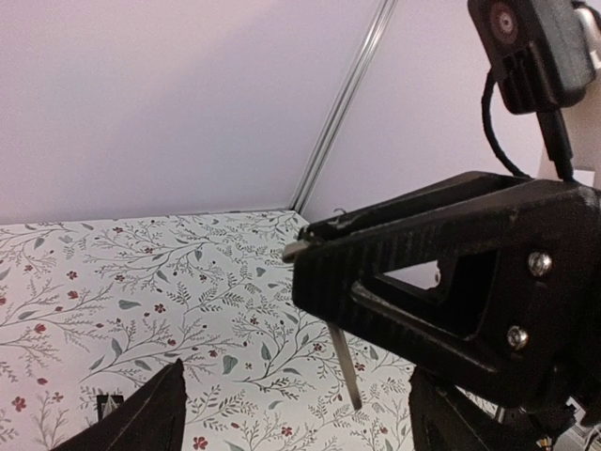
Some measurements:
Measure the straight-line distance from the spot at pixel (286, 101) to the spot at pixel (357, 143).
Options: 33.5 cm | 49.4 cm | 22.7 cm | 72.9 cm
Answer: 22.7 cm
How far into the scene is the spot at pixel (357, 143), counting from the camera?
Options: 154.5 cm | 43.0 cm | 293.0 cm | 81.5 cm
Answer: 81.5 cm
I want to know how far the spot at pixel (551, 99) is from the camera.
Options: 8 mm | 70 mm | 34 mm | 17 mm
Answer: 70 mm
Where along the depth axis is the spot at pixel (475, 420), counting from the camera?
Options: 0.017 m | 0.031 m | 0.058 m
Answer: 0.058 m
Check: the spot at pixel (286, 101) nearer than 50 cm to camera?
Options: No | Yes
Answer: No
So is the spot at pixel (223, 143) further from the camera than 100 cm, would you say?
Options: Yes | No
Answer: No
